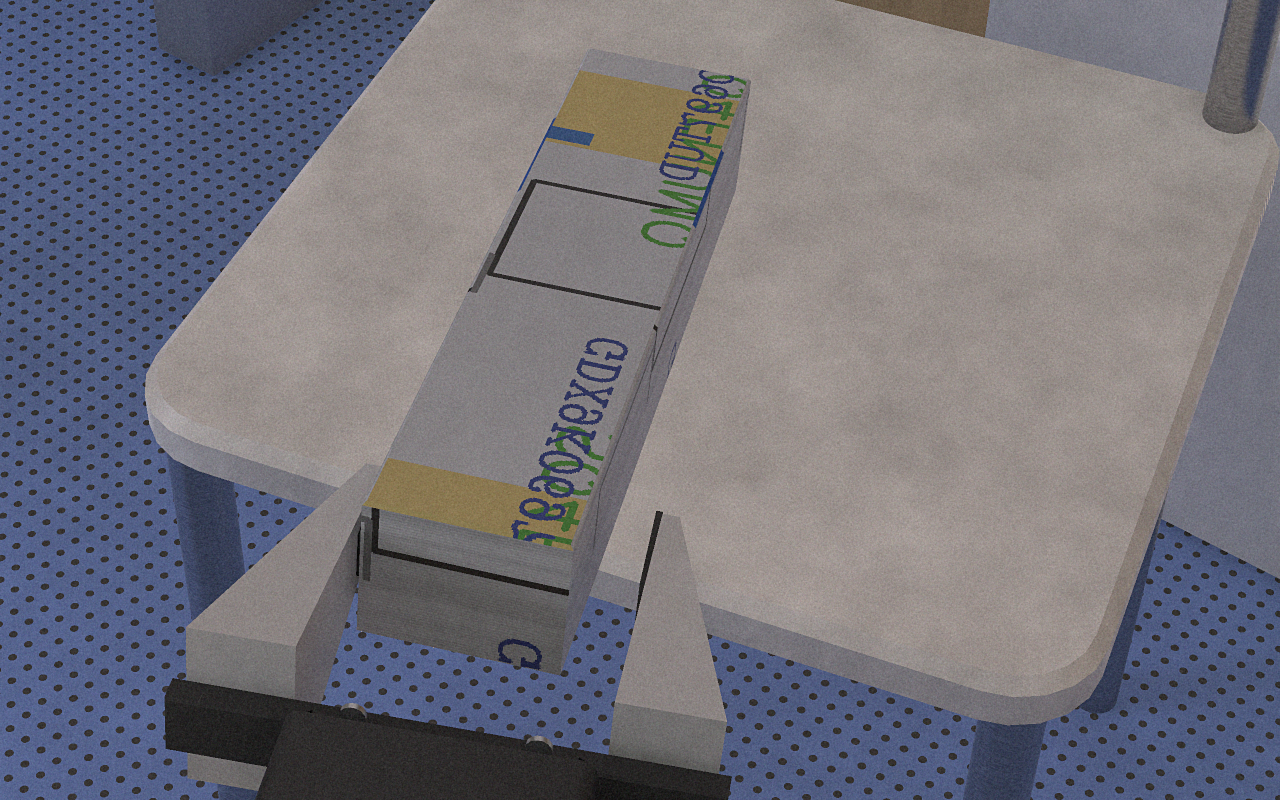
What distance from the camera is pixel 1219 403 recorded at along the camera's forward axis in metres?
1.619

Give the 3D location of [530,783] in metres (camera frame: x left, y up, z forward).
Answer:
(0.019, -0.067, 0.445)

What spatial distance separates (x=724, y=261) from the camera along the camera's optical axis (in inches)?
47.11

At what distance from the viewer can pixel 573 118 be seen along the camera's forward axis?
619 millimetres

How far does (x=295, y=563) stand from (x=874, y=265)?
0.739m

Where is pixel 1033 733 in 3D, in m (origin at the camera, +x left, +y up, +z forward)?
(-0.161, -0.136, 1.046)

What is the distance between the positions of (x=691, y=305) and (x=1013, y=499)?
504mm

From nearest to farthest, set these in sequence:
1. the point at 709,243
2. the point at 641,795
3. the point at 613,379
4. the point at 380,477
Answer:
the point at 641,795, the point at 380,477, the point at 613,379, the point at 709,243

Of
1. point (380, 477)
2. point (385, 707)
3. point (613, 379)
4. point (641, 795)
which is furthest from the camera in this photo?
point (385, 707)

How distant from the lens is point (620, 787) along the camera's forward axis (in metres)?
0.459

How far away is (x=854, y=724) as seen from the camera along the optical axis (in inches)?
62.43

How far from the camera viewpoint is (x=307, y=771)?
44.2cm

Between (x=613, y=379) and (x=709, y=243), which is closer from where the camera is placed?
(x=613, y=379)

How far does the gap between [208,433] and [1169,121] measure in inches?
19.94

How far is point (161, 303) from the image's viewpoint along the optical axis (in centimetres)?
184.5

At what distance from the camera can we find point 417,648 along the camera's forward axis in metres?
1.621

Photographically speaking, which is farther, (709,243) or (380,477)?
(709,243)

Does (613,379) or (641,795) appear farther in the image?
(613,379)

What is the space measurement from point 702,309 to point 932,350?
10.6cm

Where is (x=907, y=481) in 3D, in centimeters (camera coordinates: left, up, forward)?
(-11.5, -3.5, 109.8)

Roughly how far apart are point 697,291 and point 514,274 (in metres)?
0.071

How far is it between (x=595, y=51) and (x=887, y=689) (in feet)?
1.518

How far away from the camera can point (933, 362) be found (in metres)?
1.151
